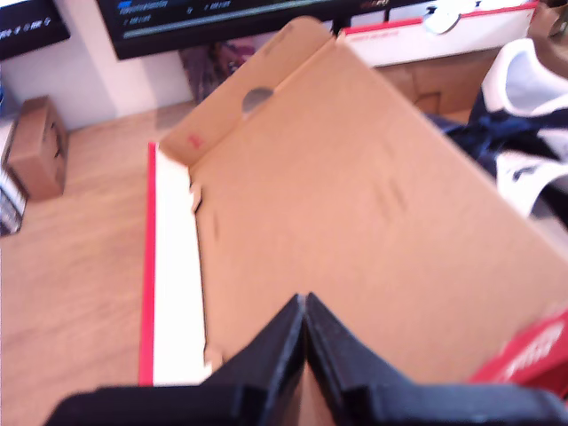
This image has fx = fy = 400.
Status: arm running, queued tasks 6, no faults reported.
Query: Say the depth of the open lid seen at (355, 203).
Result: 255 mm
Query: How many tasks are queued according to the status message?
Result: 6 tasks
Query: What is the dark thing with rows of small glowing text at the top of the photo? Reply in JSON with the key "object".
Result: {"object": "screen"}
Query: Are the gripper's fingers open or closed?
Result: Closed, or nearly so
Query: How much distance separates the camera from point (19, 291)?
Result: 346 mm
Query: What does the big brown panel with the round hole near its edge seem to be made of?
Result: Cardboard
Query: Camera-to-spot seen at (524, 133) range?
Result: 283 mm
